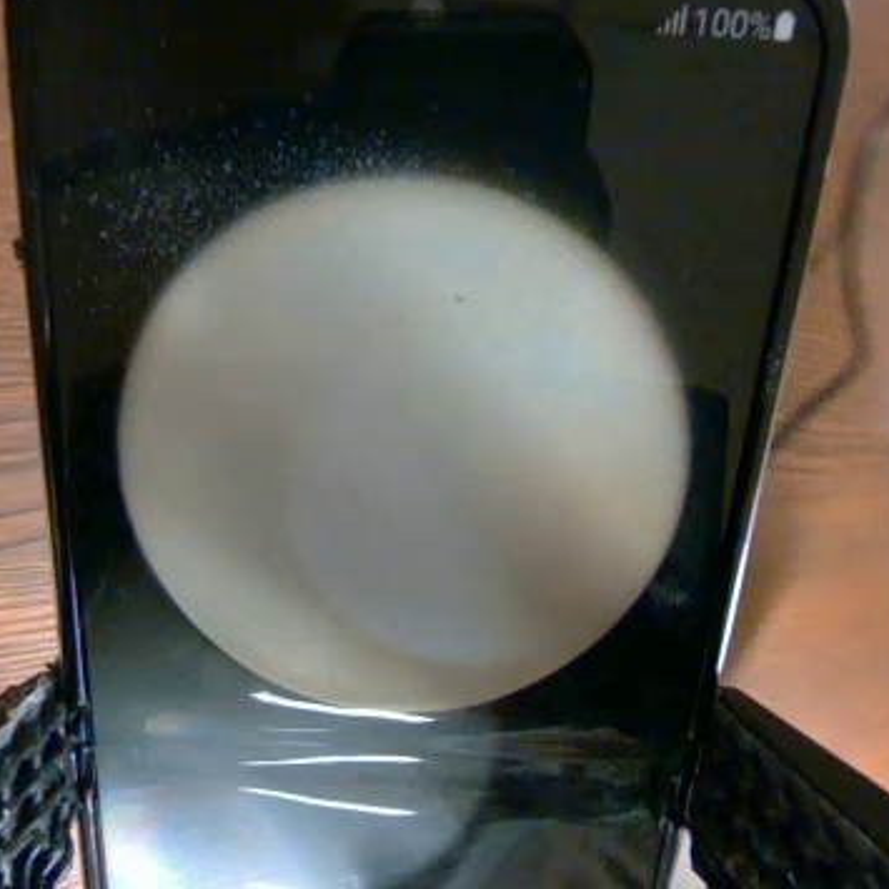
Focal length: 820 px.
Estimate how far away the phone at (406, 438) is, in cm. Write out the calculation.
True size ≈ 7.4 cm
Edge pixels: (43, 438), (767, 438)
Apparent size = 767 - 43 = 724 px
Depth = focal length * true size / apparent size = 820 * 7.4 / 724 = 8.4 cm
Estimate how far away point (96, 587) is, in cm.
8.6
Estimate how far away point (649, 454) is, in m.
0.083
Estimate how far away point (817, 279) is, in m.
0.390
